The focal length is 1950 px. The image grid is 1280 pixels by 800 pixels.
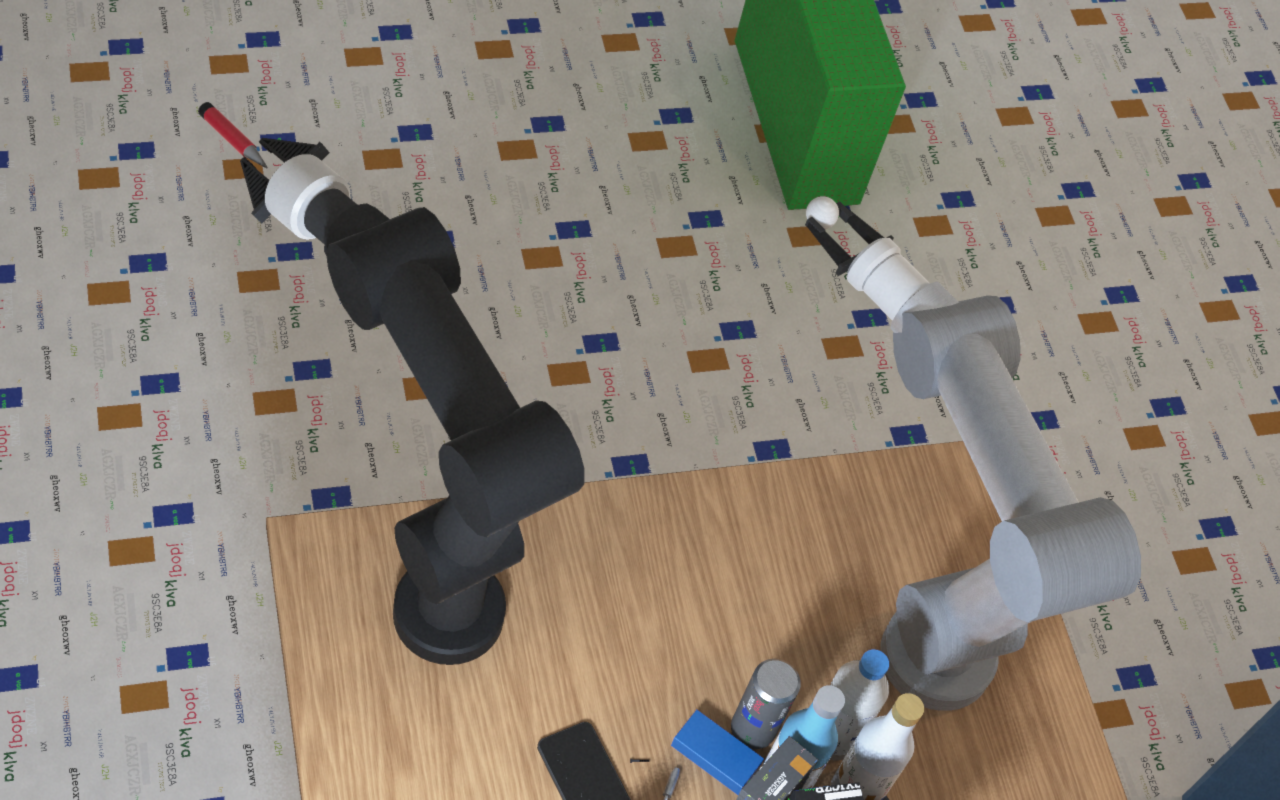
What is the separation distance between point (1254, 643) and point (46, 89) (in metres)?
2.470

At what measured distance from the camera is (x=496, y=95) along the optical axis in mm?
3899

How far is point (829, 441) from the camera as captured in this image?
3.564 meters

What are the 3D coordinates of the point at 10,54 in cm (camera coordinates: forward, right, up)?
(376.9, -121.7, 66.8)

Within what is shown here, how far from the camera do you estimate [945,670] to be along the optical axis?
224.3 cm

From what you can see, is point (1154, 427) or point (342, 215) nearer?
point (342, 215)

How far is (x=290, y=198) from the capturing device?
2061mm

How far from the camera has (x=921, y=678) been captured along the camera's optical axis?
2252 millimetres

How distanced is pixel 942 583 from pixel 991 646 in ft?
0.291

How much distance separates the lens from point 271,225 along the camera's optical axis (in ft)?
11.944

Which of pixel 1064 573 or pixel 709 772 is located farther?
pixel 709 772

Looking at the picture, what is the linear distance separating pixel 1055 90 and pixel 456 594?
2452 mm

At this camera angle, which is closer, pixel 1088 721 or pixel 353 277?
pixel 353 277

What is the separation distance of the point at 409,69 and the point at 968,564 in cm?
194.5

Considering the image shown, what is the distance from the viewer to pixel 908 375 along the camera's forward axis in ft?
7.521

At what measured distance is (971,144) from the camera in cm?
402.0

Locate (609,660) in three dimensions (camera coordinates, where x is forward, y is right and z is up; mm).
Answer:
(2243, -35, -300)
